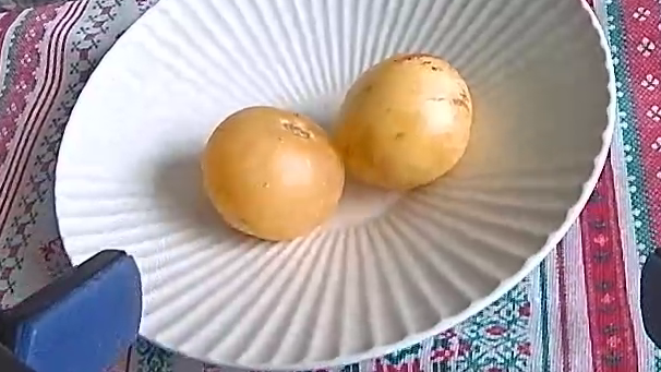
(1) Could the robot's hand less easily wrap fully around the yellow round fruit located at 273,171 than around the white ribbed ceramic bowl located at 297,13?
(A) yes
(B) no
Solution: B
(2) For the sentence 'the white ribbed ceramic bowl located at 297,13 is ___ than the yellow round fruit located at 273,171', which word would give a wrong statement, bigger or smaller?
(A) bigger
(B) smaller
Solution: B
